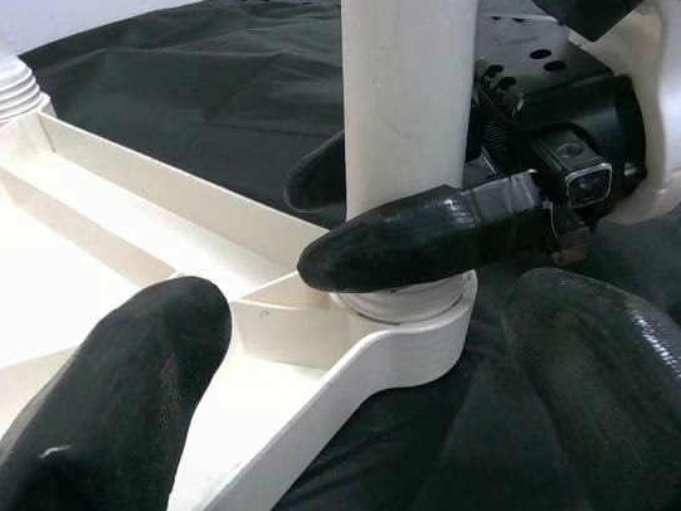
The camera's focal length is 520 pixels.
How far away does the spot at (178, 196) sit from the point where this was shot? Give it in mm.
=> 256 millimeters
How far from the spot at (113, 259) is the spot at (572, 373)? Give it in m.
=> 0.212 meters
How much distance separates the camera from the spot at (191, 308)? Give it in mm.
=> 85 millimeters
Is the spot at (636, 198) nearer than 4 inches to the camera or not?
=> no
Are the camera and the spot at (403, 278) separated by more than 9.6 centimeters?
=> yes
